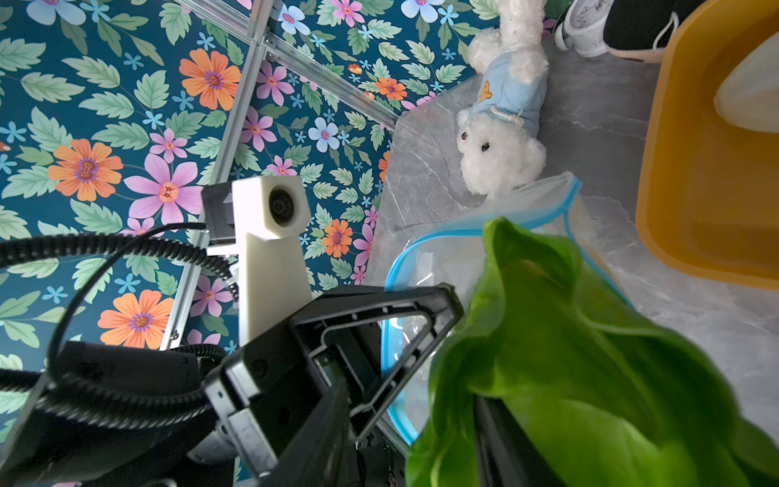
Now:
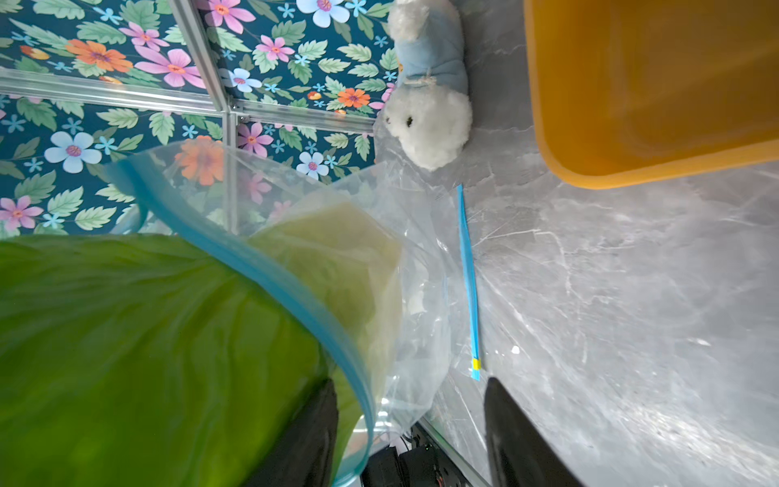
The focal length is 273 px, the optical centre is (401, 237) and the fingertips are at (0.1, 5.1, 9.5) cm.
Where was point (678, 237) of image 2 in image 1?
[708, 324]
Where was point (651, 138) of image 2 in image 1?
[706, 247]
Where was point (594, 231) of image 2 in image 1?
[634, 299]
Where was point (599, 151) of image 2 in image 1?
[674, 242]
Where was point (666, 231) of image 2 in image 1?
[698, 318]
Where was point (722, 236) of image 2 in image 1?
[743, 334]
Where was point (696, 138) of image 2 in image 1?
[743, 260]
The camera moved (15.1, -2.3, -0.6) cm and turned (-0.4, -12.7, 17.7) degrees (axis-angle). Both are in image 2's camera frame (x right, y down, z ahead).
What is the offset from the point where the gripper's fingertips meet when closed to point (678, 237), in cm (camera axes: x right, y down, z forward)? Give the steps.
Same point in image 1: (708, 324)
Lens distortion: small
Corrected for the turn = (708, 324) rotated by (0.4, 12.7, -17.7) degrees = (913, 209)
Parallax in x = 913 - 678 = 235 px
Pixels from centre = 913 - 401 = 512 px
Depth = (focal length * move right - pixels from centre * move ahead) / parallax = (273 * 15.1 - 512 * (-0.6)) / 235 = (4122.3 - (-307.2)) / 235 = 4429.5 / 235 = 18.8 cm
Right of the camera = (x - centre x) * depth / focal length = (678 - 401) * 18.8 / 273 = 19.1 cm
Down from the camera = (y - centre y) * depth / focal length = (237 - 237) * 18.8 / 273 = 0.0 cm
From the fingertips = (right, down, depth) - fingertips = (19.1, 0.0, 18.8) - (0.1, 5.1, 9.5) = (19.0, -5.1, 9.3) cm
Would closing now pinch that exact spot? no
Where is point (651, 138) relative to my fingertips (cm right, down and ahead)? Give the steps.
Same point in image 1: (706, 247)
Lens distortion: small
Corrected for the turn = (706, 247) rotated by (0.4, 12.7, -17.7) degrees = (872, 110)
Parallax in x = 872 - 651 = 221 px
Pixels from centre = 872 - 401 = 471 px
Depth = (focal length * move right - pixels from centre * move ahead) / parallax = (273 * 15.1 - 471 * (-0.6)) / 221 = (4122.3 - (-282.6)) / 221 = 4404.9 / 221 = 19.9 cm
Right of the camera: about 18.2 cm
Down from the camera: about -6.8 cm
From the fingertips = (right, down, depth) - fingertips = (18.2, -6.8, 19.9) - (0.1, 5.1, 9.5) = (18.1, -11.9, 10.4) cm
Would closing now pinch that exact spot? no
